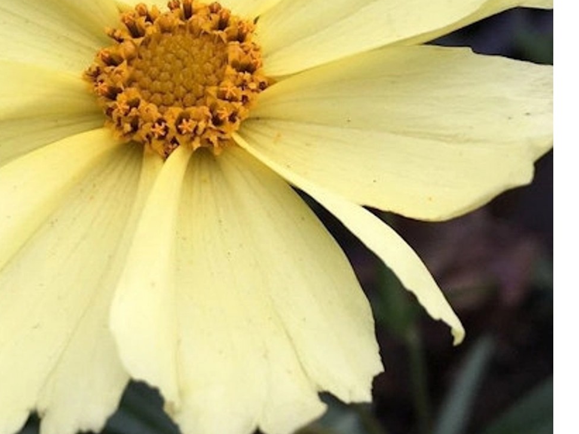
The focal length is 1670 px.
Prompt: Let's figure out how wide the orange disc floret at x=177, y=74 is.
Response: 1.2 centimetres.

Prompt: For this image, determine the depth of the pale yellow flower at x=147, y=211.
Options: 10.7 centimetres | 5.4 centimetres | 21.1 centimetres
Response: 10.7 centimetres

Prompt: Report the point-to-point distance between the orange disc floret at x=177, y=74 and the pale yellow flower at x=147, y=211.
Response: 1.3 centimetres.

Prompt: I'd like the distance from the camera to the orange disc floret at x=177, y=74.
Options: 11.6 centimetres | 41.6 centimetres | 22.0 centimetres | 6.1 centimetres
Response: 11.6 centimetres

